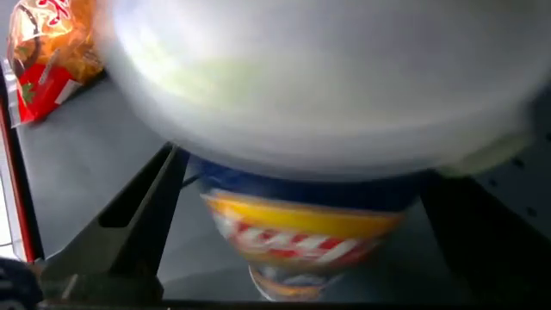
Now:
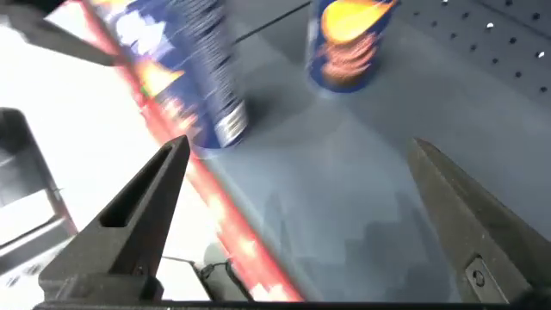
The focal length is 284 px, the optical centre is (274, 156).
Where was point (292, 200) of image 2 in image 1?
out of view
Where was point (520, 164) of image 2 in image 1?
out of view
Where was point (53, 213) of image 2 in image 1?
out of view
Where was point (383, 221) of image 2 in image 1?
out of view
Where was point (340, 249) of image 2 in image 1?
out of view
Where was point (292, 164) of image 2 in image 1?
out of view
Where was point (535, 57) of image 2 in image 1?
out of view
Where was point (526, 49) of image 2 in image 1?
out of view
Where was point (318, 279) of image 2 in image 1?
out of view
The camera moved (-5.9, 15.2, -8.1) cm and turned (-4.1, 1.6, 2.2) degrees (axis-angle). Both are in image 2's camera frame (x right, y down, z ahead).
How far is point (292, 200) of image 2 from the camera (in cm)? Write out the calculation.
Same point in image 1: out of view, so can't triangulate
Depth by eye: about 23.1 cm
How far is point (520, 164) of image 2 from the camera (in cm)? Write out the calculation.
Same point in image 1: out of view, so can't triangulate
Depth by eye: about 24.7 cm
